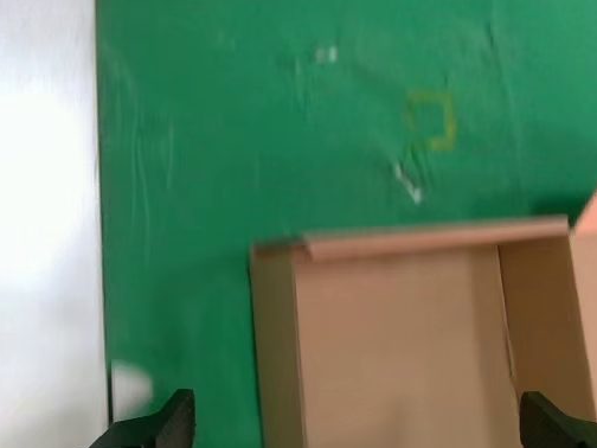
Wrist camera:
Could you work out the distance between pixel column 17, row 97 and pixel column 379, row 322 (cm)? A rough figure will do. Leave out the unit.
20
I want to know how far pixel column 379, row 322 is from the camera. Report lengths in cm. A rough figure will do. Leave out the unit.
26
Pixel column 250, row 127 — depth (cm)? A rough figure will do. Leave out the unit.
24
